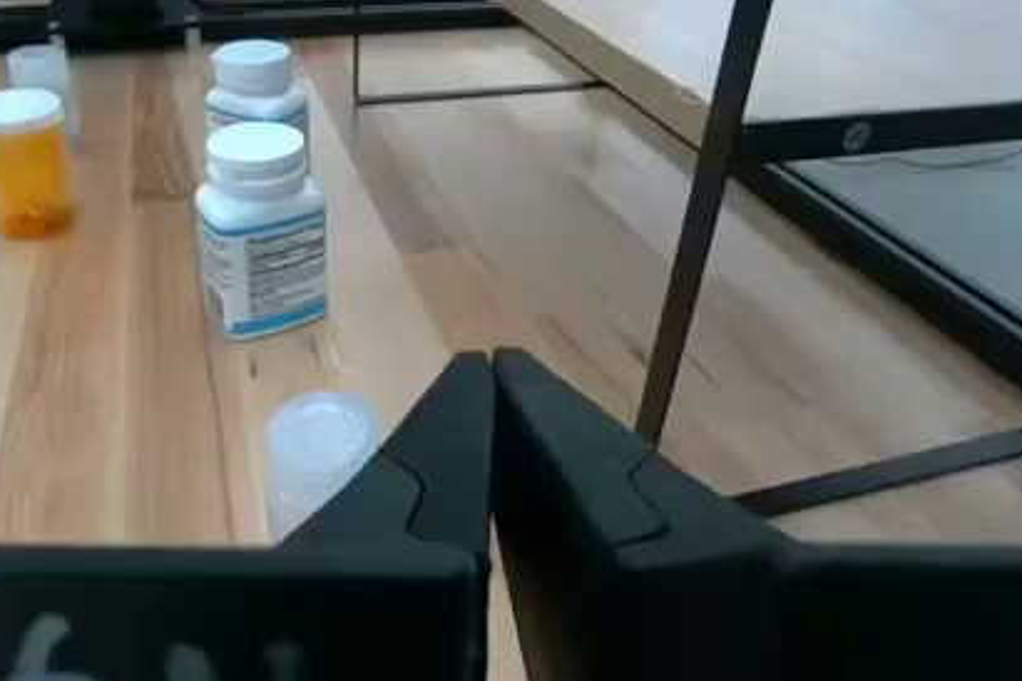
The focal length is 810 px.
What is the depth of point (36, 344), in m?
0.338
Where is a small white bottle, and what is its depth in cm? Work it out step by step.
Position in the image: (257, 95)
Endpoints: (216, 83), (305, 92)
Size in pixels = √((305 − 216)² + (92 − 83)²) = 89 px
Physical size ≈ 4.7 cm
Depth = focal length × physical size ÷ size in pixels = 810 × 4.7 ÷ 89 = 42.8 cm
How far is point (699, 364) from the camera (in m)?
0.344
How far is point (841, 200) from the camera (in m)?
0.458
